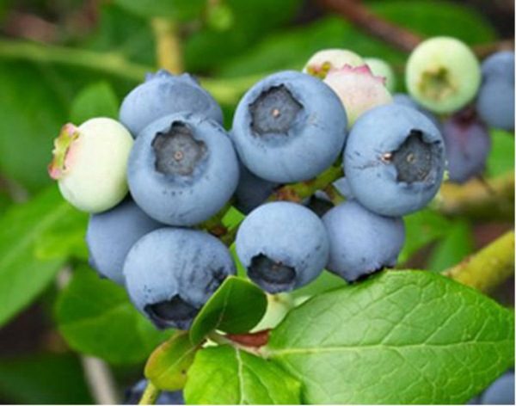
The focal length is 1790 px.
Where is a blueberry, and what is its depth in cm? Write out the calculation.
Location: (289, 127)
Opposite edges: (238, 154), (340, 101)
Span in pixels = sqrt((340 - 238)**2 + (154 - 101)**2) = 115 px
Real span ~ 1.5 cm
Depth = focal length * real span / span in pixels = 1790 * 1.5 / 115 = 23.3 cm
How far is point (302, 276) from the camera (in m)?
0.242
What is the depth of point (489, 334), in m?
0.260
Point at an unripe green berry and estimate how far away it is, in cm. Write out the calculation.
Location: (92, 163)
Opposite edges: (87, 211), (97, 118)
Span in pixels = sqrt((97 - 87)**2 + (211 - 118)**2) = 94 px
Real span ~ 1.3 cm
Depth = focal length * real span / span in pixels = 1790 * 1.3 / 94 = 24.8 cm
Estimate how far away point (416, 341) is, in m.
0.254
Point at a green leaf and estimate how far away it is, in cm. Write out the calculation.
Location: (104, 320)
Opposite edges: (63, 290), (150, 353)
Span in pixels = sqrt((150 - 63)**2 + (353 - 290)**2) = 107 px
Real span ~ 2.0 cm
Depth = focal length * real span / span in pixels = 1790 * 2.0 / 107 = 33.5 cm
